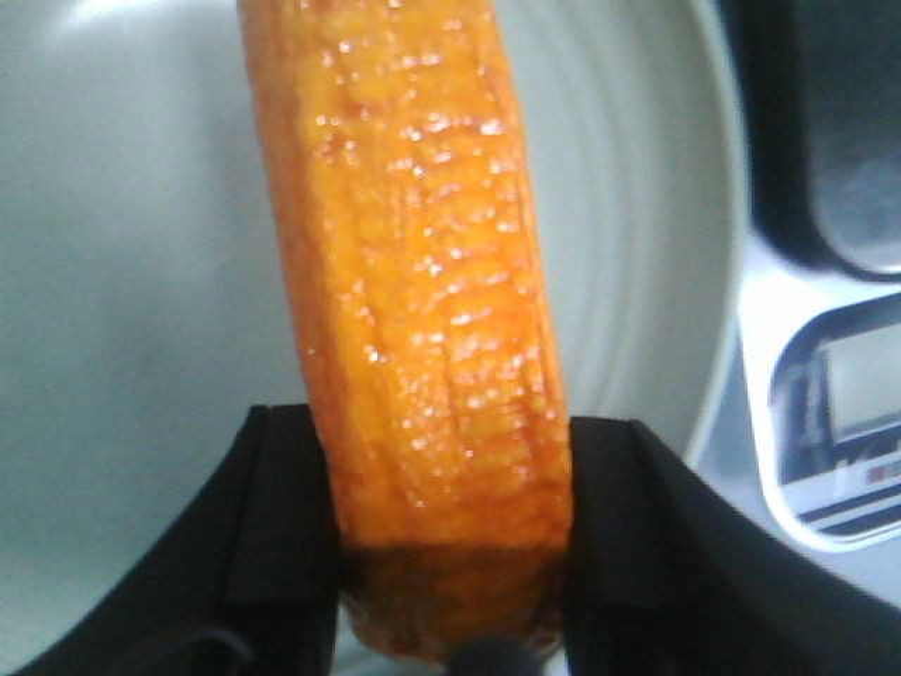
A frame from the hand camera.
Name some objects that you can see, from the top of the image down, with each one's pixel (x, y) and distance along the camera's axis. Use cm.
1. black plastic object: [821, 79]; 12.7 cm
2. white plate: [142, 303]; 13.6 cm
3. white electronic device: [820, 304]; 14.6 cm
4. black plastic object: [668, 579]; 8.1 cm
5. black plastic object: [244, 582]; 7.7 cm

